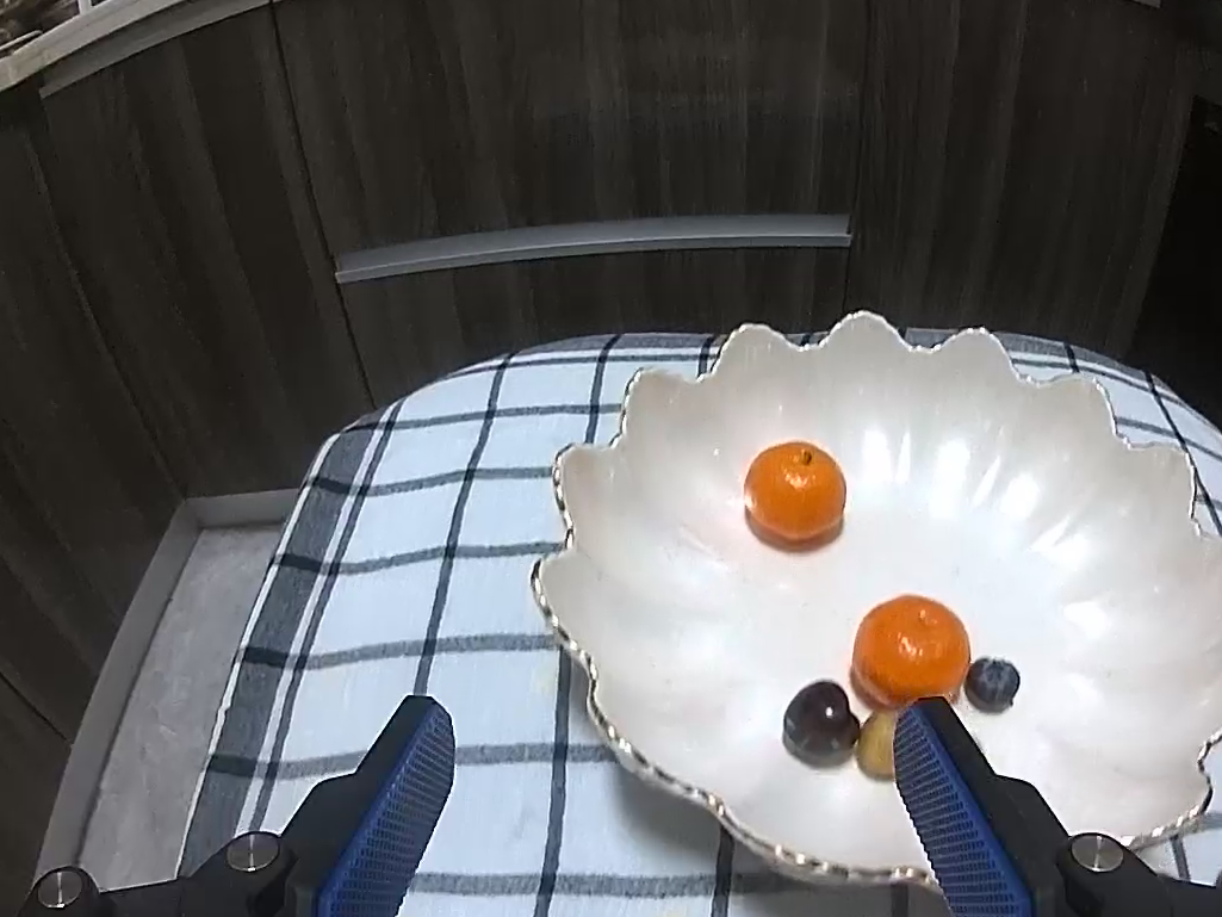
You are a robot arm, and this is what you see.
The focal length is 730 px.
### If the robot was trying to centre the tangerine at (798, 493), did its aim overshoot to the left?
yes

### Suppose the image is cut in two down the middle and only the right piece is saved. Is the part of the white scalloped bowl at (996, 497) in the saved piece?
yes

